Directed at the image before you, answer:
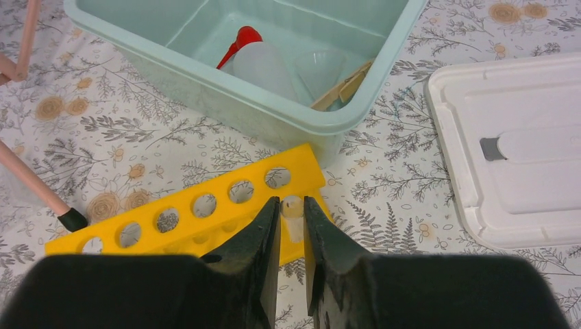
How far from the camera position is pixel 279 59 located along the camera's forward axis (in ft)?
1.14

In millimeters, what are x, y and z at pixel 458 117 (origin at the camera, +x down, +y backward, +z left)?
(-58, -341, -191)

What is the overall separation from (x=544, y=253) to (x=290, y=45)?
0.37 meters

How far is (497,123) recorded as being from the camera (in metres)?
0.34

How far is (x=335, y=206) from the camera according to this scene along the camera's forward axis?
0.32 m

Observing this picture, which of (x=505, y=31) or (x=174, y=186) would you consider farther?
(x=505, y=31)

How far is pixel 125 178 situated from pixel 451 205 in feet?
1.22

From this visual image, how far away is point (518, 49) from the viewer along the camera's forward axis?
1.247 ft

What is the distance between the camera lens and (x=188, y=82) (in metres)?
0.27

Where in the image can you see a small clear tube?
(293,221)

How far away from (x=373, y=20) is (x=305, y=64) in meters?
0.09

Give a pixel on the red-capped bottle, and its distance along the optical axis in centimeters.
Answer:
[264, 65], 33.8 centimeters

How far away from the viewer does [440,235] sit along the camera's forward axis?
0.987 feet

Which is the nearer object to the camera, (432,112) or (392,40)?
(392,40)

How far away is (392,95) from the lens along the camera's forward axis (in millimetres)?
367

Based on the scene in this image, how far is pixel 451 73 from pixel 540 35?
14.4cm

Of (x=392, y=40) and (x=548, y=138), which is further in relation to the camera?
(x=548, y=138)

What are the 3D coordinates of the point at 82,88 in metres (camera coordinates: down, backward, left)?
(-0.110, -0.409, 0.294)

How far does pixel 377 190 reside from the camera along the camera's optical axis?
1.061ft
